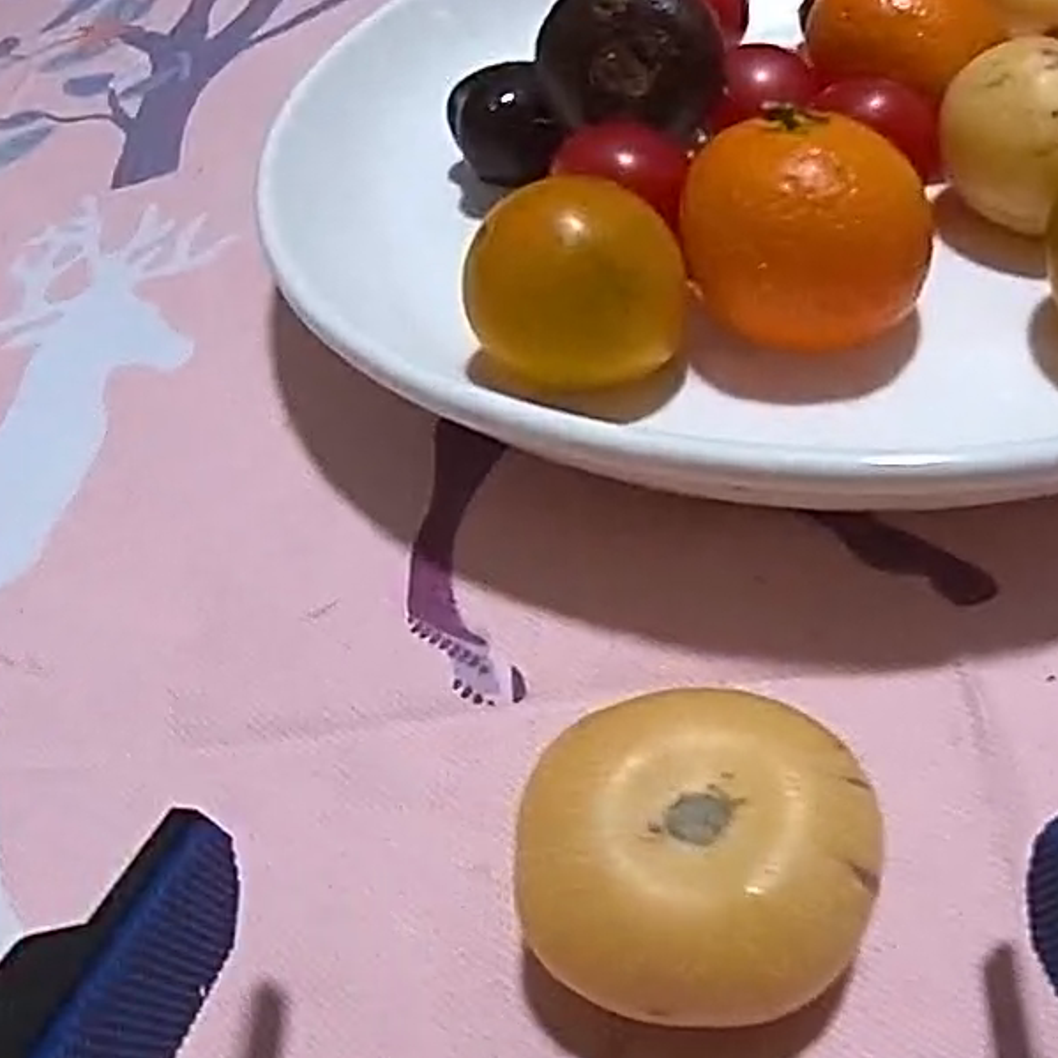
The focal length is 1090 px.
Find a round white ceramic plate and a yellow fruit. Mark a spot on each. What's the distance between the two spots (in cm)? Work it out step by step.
Round white ceramic plate: pixel (982, 403), depth ~ 18.3 cm
Yellow fruit: pixel (698, 834), depth ~ 11.2 cm
Offset across the image ~ 7.7 cm
Depth offset = 18.3 - 11.2 = 7.1 cm
Distance = sqrt(offset across the image**2 + depth offset**2) = sqrt(7.7**2 + 7.1**2) = 10.5 cm
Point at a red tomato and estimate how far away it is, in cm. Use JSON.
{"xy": [659, 156], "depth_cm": 20.2}
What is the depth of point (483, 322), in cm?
17.7
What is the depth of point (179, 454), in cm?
21.0
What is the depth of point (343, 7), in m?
0.366
